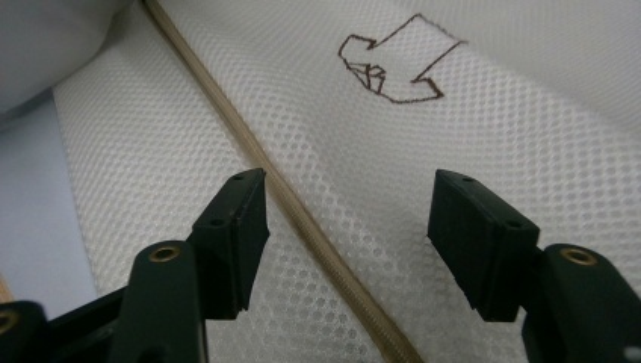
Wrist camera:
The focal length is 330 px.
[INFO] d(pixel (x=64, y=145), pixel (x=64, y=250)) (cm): 5.6
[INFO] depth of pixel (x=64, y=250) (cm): 13.1
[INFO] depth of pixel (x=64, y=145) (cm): 15.7
